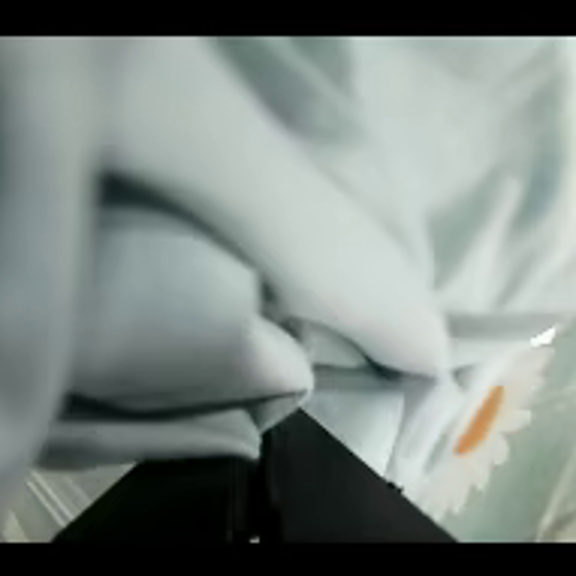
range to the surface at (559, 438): 0.423 m
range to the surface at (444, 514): 0.353 m
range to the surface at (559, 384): 0.391 m
